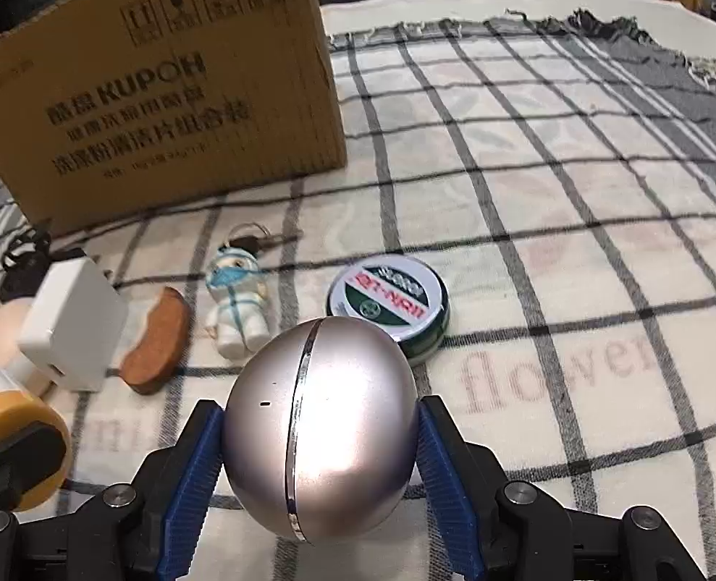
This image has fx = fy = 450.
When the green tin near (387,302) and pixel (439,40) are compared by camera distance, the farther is pixel (439,40).
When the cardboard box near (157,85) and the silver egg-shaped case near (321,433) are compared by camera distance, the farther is the cardboard box.
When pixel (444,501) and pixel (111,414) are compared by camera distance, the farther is pixel (111,414).
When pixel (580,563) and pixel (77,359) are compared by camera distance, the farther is pixel (77,359).
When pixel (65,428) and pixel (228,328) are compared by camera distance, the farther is pixel (228,328).
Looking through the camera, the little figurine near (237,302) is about 18.6 cm away.
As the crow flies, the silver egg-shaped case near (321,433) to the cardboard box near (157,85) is 20.3 cm.
